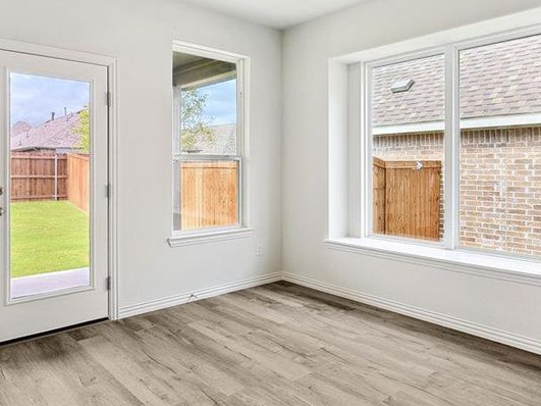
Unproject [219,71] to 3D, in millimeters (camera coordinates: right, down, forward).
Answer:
(-489, -1271, 4271)

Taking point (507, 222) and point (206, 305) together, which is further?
point (206, 305)

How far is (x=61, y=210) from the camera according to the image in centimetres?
329

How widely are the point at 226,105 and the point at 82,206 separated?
1.67 m

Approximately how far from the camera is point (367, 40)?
376 centimetres

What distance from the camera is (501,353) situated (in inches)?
114

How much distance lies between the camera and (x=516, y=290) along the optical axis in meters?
2.94

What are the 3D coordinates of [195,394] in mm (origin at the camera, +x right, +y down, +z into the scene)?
(-394, 1000, 2466)

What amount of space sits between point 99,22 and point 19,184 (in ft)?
4.33

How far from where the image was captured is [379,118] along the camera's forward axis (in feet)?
13.5

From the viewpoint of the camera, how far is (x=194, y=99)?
4083 millimetres

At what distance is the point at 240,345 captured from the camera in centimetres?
310

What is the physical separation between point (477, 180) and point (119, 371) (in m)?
2.80

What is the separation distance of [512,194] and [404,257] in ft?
3.05

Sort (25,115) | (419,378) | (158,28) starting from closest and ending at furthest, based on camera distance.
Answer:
(419,378) → (25,115) → (158,28)

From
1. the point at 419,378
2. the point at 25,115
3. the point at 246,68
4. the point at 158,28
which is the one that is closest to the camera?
the point at 419,378

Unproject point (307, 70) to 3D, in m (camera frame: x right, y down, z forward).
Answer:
(0.37, -1.31, 4.36)

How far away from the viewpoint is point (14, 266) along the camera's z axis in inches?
123

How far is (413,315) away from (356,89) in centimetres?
210

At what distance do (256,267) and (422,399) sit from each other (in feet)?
8.01

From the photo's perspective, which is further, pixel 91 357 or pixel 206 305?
pixel 206 305

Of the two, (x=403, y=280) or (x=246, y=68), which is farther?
(x=246, y=68)

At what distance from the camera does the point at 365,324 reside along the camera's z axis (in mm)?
3432
